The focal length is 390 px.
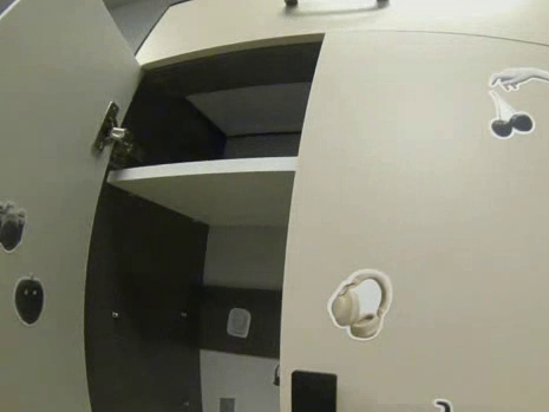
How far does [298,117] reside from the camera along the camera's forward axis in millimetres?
615

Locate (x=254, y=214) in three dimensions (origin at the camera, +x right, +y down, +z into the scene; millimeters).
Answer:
(-30, 13, 567)

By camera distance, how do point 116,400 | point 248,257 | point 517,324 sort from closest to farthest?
point 517,324
point 116,400
point 248,257

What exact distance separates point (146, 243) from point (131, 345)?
0.523 feet

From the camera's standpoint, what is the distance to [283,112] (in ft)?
1.987

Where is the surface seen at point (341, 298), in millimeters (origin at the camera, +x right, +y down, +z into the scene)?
(44, 70, 244)

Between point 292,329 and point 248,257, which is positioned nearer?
point 292,329

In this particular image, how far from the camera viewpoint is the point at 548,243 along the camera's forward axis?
20.6 centimetres

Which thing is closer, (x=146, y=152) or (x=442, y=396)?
(x=442, y=396)

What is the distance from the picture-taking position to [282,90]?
20.70 inches

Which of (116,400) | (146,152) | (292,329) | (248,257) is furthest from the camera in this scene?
(248,257)

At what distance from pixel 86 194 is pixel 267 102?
1.009 ft

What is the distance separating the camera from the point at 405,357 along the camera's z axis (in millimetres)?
216

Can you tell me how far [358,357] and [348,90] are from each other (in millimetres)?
238

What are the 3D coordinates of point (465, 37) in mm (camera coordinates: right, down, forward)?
(157, -189, 289)

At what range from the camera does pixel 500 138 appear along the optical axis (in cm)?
24.5

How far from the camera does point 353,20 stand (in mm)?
339

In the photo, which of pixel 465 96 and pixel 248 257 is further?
pixel 248 257

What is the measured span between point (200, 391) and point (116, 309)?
281 millimetres

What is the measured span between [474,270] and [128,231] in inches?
16.63

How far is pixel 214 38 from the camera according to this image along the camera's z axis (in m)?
0.409

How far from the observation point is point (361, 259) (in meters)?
0.248
